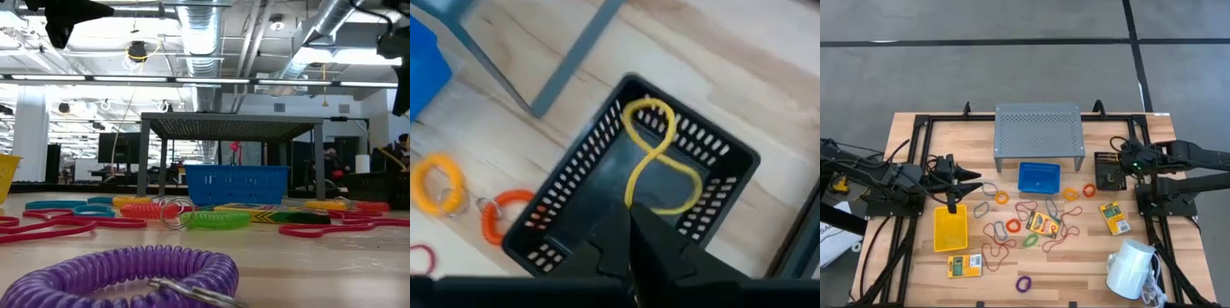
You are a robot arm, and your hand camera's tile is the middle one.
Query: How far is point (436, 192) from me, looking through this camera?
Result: 10.4 in
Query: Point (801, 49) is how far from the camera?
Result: 11.6 in
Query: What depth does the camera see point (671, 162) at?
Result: 10.4 in
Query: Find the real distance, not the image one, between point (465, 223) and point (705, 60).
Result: 10.2 in
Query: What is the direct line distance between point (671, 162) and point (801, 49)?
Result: 6.5 in
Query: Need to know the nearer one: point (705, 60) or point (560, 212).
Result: Point (560, 212)
